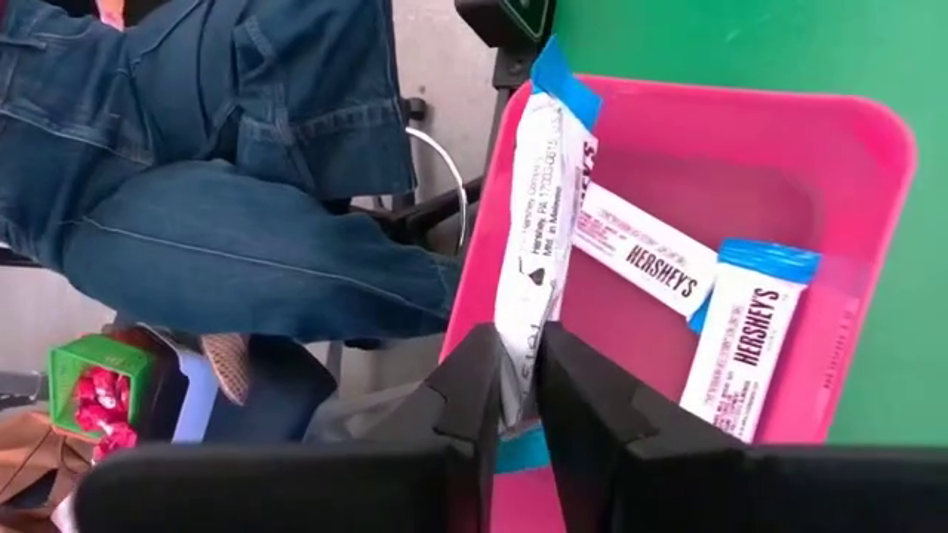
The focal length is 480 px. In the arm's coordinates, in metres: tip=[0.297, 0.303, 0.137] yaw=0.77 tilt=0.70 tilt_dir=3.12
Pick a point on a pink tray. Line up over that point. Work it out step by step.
Pink tray: at (830, 163)
Going straight down, the gripper lands at: (638, 334)
Gap right in the picture ≈ 0.073 m
Gap up in the picture ≈ 0.062 m
Picture right, in the arm's axes = (cos(yaw), sin(yaw)) = (cos(0.77), sin(0.77)) = (0.718, 0.696)
Picture up, in the arm's axes = (-sin(yaw), cos(yaw)) = (-0.696, 0.718)
Move = gap right × picture right + gap up × picture up = 0.073 × (0.718, 0.696) + 0.062 × (-0.696, 0.718) = (0.009, 0.095) m
Target = tip + move = (0.297, 0.303) + (0.009, 0.095) = (0.306, 0.398) m
Distance to move = √(0.009² + 0.095²) = 0.095 m
Lined up to begin with (within 0.02 m)? 0.095 ≥ 0.02, so no
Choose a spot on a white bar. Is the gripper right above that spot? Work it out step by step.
White bar: at (536, 208)
Going straight down, the gripper lands at: (638, 334)
Gap right in the picture ≈ 0.009 m (measured in the arm's xy plane; from this camera angle, the point appears left of the landing spot)
Gap up in the picture ≈ 0.028 m
Picture right, in the arm's axes = (cos(yaw), sin(yaw)) = (cos(0.77), sin(0.77)) = (0.718, 0.696)
Picture up, in the arm's axes = (-sin(yaw), cos(yaw)) = (-0.696, 0.718)
Move = gap right × picture right + gap up × picture up = 0.009 × (0.718, 0.696) + 0.028 × (-0.696, 0.718) = (-0.013, 0.026) m
Target = tip + move = (0.297, 0.303) + (-0.013, 0.026) = (0.284, 0.329) m
Distance to move = √((-0.013)² + 0.026²) = 0.029 m
Lined up (within 0.02 m)? 0.029 ≥ 0.02, so no
